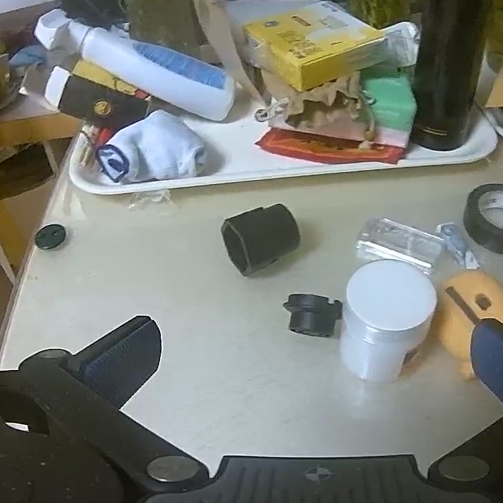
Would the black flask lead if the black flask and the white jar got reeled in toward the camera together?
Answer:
No.
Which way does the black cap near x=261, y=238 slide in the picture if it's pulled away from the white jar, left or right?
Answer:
Left.
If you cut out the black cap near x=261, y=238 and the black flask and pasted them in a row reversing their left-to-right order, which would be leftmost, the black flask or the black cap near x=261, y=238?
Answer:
The black flask.
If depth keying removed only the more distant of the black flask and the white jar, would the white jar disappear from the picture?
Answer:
No.
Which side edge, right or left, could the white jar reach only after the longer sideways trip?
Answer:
Left.
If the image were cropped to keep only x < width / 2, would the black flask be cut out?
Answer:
Yes.
